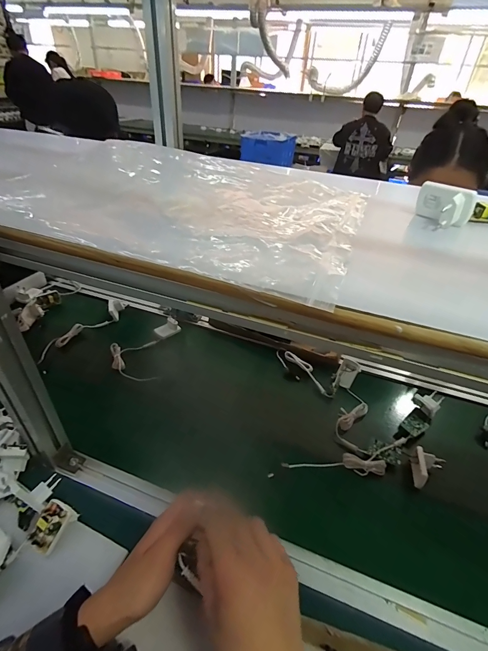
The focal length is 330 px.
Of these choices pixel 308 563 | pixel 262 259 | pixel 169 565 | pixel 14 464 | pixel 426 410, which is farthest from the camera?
pixel 426 410

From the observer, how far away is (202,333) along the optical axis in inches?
33.10

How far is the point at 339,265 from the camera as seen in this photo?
278mm

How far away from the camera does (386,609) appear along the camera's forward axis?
0.416 meters

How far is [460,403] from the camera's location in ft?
2.212

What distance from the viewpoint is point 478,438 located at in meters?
0.627

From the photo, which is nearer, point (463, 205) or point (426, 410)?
point (463, 205)

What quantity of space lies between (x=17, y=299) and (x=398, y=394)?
117.8cm

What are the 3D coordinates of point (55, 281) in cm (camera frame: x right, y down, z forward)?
(-56.2, -13.3, 98.2)

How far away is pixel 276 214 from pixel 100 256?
0.198 m

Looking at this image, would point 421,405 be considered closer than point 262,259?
No

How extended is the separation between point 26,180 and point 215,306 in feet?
1.018

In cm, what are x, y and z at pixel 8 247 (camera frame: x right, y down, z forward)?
(-24.9, -8.2, 34.8)

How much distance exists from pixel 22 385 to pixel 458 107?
1.062 meters

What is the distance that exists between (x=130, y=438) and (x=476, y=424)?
2.248 ft

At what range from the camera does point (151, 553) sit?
1.111ft

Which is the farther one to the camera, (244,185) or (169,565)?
(244,185)

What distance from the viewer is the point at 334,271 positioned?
0.270 meters

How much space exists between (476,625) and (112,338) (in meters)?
0.833

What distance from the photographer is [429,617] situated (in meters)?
0.415

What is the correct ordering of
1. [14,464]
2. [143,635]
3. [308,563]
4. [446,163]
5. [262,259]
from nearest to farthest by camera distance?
[262,259] → [143,635] → [308,563] → [14,464] → [446,163]

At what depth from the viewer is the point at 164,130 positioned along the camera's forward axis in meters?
0.625

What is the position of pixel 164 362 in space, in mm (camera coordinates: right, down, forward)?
(-188, 89, 780)
